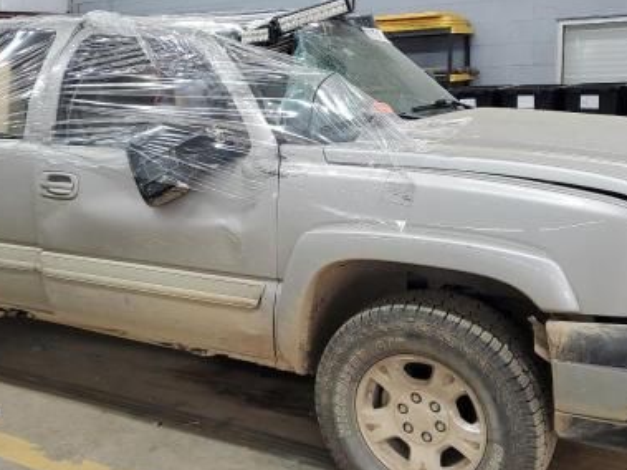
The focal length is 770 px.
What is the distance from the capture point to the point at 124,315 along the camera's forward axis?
328 centimetres

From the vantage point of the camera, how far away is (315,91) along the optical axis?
295 centimetres

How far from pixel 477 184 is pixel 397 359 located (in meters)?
0.68

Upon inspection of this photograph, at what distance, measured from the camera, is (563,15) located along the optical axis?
28.2 ft

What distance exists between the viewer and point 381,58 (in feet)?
12.8

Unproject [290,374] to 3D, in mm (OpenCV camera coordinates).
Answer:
(-127, 756, 4170)

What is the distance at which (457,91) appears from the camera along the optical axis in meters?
8.12

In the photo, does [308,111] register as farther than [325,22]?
No

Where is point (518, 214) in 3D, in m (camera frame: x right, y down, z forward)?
(0.62, -0.06, 2.40)

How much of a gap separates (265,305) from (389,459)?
0.72 m

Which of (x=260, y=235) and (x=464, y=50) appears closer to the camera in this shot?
(x=260, y=235)

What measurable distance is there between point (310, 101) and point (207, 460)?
157cm

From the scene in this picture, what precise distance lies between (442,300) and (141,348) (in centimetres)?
250

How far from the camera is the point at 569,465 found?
3250 mm

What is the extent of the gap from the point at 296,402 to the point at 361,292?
3.53ft

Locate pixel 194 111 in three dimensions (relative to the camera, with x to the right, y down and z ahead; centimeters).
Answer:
(-47, -48, 301)

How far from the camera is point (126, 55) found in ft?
10.6

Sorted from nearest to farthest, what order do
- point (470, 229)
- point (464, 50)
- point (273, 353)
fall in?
1. point (470, 229)
2. point (273, 353)
3. point (464, 50)

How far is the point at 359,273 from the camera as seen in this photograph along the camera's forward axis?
287 cm

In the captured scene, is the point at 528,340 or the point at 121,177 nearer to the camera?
the point at 528,340

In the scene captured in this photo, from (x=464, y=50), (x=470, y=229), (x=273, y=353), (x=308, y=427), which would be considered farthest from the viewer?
(x=464, y=50)

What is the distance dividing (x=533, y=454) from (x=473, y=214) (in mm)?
804

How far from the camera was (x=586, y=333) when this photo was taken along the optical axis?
236cm
